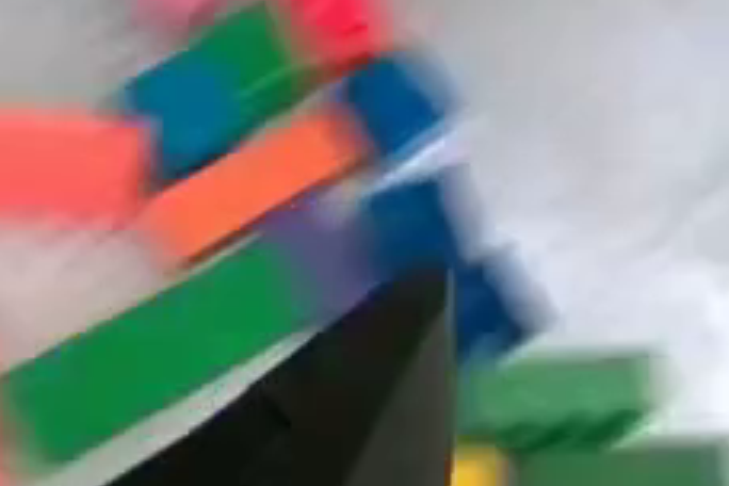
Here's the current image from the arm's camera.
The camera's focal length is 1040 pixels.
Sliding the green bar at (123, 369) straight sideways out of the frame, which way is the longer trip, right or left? right
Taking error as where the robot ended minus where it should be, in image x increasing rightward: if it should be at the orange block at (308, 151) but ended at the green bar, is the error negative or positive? negative
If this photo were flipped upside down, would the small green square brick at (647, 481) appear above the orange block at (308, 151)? yes
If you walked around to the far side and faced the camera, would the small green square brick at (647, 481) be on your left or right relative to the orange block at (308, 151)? left
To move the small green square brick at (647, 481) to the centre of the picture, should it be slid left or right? left
